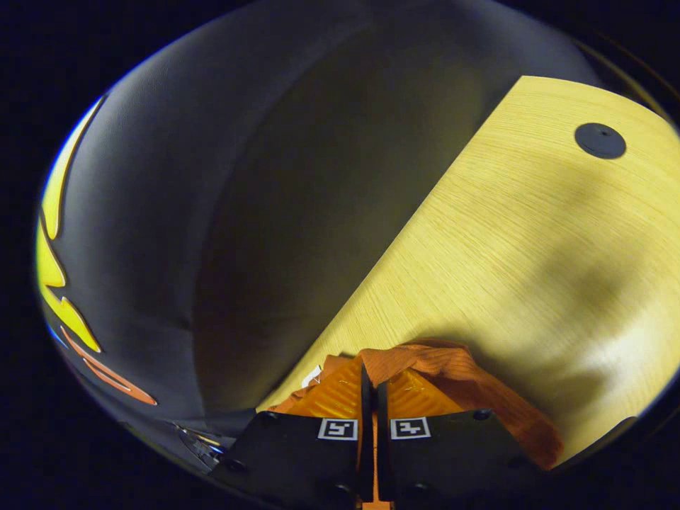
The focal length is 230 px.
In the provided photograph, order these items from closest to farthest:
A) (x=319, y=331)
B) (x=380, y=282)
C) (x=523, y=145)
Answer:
(x=523, y=145)
(x=380, y=282)
(x=319, y=331)

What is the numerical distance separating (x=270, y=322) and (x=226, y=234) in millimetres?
143

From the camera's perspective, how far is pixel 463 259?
0.606 ft

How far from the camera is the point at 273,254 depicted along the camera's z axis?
201mm

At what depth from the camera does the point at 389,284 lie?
25.3cm

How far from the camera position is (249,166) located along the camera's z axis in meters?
0.145

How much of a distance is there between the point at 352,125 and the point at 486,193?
145 mm

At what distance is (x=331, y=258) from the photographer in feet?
0.770

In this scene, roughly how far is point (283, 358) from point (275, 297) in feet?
0.560

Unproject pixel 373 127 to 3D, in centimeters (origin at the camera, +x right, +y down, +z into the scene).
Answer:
(2.3, -11.7, 15.7)

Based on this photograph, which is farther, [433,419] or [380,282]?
[380,282]

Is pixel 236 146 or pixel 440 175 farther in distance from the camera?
pixel 440 175

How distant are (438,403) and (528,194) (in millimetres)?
196

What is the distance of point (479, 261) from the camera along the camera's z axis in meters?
0.170

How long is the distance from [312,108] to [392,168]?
9.6cm

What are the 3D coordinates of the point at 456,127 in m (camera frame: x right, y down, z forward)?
(0.114, -0.153, 0.178)

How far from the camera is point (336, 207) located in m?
0.196

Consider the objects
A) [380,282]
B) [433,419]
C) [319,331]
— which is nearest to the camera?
[433,419]

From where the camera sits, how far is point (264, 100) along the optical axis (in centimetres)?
11.6

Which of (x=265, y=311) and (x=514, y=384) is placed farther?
(x=265, y=311)

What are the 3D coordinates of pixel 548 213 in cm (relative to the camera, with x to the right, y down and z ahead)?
(16.5, -4.1, 12.2)

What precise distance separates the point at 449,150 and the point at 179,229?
26.8 centimetres

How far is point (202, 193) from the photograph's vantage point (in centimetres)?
14.1
